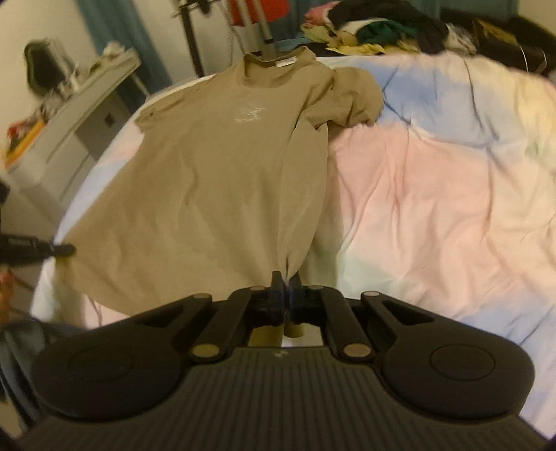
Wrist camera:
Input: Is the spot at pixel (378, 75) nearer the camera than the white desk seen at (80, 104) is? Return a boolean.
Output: True
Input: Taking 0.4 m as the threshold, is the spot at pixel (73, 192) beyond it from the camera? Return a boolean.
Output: True
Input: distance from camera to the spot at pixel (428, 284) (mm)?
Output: 245 mm, roughly.
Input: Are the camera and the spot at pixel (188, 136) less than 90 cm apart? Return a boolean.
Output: True
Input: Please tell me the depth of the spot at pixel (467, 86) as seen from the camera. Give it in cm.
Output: Roughly 41.6 cm from the viewpoint.
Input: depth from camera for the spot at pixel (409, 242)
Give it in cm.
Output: Roughly 28.4 cm from the viewpoint.
